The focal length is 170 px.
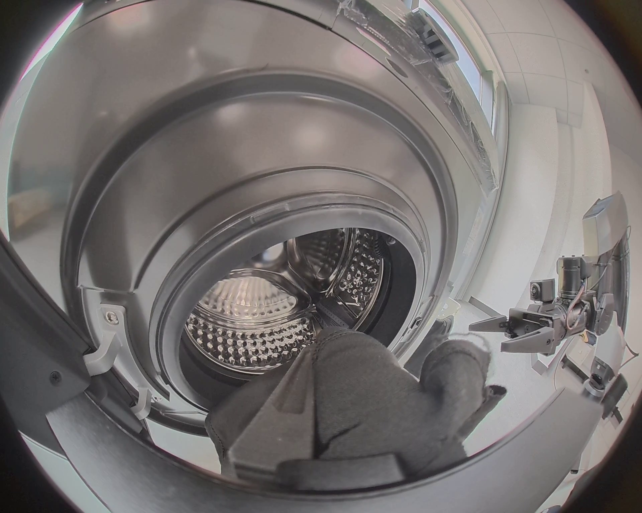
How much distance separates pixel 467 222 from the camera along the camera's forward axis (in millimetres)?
211

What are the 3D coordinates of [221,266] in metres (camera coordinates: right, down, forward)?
(-0.055, 0.005, 0.088)

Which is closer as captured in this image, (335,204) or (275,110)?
(275,110)

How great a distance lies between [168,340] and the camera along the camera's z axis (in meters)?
0.083

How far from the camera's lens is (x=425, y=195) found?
15.0cm

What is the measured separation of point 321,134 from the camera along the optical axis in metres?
0.085

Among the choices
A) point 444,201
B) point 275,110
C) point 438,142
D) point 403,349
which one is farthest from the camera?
point 403,349

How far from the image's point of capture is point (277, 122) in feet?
0.236

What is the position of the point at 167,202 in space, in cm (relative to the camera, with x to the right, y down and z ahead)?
(-7.3, -2.6, 6.4)

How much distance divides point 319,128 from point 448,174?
149mm

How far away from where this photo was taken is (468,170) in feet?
0.523

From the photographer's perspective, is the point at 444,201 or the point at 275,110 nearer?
the point at 275,110

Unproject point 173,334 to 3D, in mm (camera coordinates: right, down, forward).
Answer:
(-94, 50, 85)

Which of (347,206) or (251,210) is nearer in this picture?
(251,210)

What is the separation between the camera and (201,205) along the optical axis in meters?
0.073

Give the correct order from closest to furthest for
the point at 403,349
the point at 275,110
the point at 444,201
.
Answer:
1. the point at 275,110
2. the point at 444,201
3. the point at 403,349

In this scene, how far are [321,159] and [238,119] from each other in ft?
0.163

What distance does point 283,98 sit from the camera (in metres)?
0.066

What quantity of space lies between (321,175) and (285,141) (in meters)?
0.029

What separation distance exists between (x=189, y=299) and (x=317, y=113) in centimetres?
12.8

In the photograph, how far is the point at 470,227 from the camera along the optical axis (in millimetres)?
226

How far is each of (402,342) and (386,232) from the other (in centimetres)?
25.3

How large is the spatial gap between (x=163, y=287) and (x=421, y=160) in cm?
20.9
